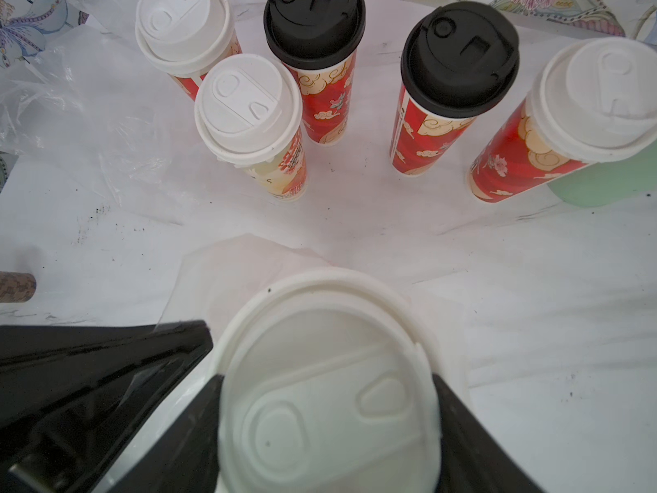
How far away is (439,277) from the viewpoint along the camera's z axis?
358 mm

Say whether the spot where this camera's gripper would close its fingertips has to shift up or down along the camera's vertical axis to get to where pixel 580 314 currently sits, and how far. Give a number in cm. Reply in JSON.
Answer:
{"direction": "down", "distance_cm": 2.9}

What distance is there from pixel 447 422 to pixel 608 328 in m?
0.40

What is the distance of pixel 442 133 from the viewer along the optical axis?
25.2 centimetres

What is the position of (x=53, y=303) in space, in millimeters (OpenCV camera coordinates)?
(-391, 75, 387)

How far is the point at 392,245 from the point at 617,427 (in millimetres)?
312

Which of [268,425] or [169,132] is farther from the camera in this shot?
[169,132]

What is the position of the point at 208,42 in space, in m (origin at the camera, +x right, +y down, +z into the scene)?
(-0.104, -0.164, 0.230)

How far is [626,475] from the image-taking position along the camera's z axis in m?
0.32

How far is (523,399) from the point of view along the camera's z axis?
33.4 centimetres

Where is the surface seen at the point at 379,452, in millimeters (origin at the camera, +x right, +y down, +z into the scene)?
(15, 57, 84)

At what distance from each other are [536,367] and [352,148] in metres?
0.34

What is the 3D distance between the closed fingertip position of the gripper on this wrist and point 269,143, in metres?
0.18

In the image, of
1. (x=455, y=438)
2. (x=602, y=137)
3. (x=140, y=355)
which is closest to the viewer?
(x=455, y=438)

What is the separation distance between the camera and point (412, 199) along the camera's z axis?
1.228 feet

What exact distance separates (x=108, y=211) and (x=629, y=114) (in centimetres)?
57.3

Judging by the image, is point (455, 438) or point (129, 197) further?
point (129, 197)

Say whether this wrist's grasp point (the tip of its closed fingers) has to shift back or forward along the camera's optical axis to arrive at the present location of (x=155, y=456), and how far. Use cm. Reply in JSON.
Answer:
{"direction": "back", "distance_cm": 3.3}

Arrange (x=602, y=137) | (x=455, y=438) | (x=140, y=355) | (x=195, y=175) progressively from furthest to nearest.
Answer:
1. (x=195, y=175)
2. (x=602, y=137)
3. (x=140, y=355)
4. (x=455, y=438)

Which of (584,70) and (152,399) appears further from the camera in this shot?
(584,70)

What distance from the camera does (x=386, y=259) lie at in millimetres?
365

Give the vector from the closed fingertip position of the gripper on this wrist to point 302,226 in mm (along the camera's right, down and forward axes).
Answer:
(-35, -73, 282)

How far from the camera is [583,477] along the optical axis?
0.32 m

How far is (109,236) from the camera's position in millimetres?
395

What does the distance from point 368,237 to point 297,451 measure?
0.30m

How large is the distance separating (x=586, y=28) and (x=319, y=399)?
0.62m

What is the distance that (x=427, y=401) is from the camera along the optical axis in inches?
3.36
